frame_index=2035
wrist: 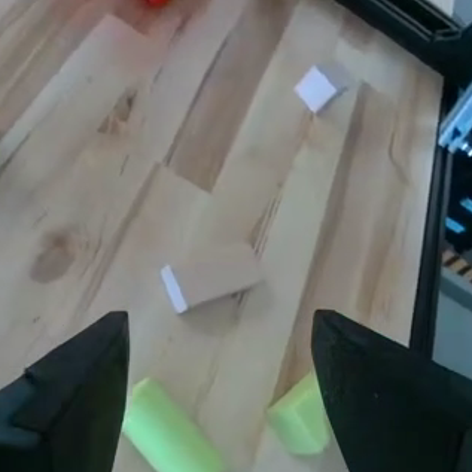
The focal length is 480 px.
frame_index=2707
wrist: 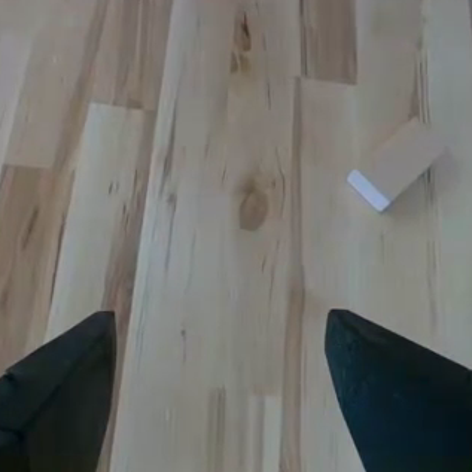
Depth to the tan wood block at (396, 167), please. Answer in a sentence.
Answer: I'd estimate 299 mm.
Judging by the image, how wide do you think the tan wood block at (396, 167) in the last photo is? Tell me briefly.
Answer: Around 29 mm across.
